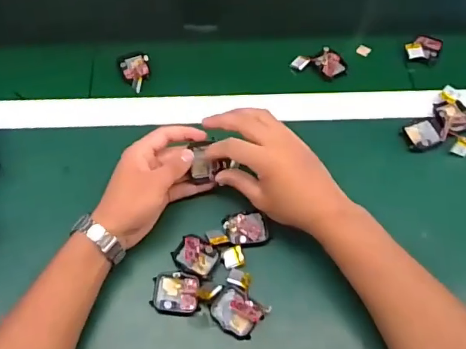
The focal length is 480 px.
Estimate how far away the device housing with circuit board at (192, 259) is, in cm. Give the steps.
Endpoints: (178, 245), (214, 270)
True size ≈ 4.4 cm
Apparent size = sqrt((214 - 178)^2 + (270 - 245)^2) = 44 px
Distance = focal length * true size / apparent size = 480 * 4.4 / 44 = 48.0 cm
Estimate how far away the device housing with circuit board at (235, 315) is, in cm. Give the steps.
Endpoints: (214, 298), (256, 325)
True size ≈ 4.9 cm
Apparent size = sqrt((256 - 214)^2 + (325 - 298)^2) = 50 px
Distance = focal length * true size / apparent size = 480 * 4.9 / 50 = 47.0 cm
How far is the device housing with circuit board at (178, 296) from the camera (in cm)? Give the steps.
Endpoints: (151, 302), (199, 302)
True size ≈ 4.7 cm
Apparent size = 199 - 151 = 48 px
Distance = focal length * true size / apparent size = 480 * 4.7 / 48 = 47.0 cm
